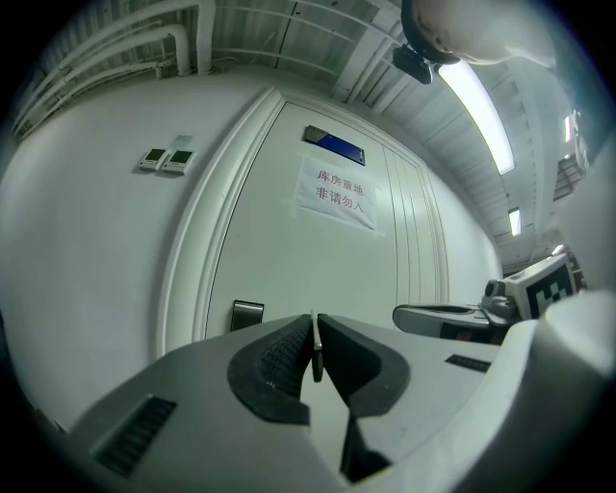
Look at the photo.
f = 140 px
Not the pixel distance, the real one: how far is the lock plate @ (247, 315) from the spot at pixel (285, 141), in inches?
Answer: About 23 in
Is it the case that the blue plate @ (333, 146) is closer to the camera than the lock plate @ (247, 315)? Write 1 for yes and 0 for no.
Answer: 0
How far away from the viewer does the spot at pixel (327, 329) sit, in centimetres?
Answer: About 9 cm
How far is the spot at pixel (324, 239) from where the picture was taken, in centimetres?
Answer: About 42 cm
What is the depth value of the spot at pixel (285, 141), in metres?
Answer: About 0.47 m
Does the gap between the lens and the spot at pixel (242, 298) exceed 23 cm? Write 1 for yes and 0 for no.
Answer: 1
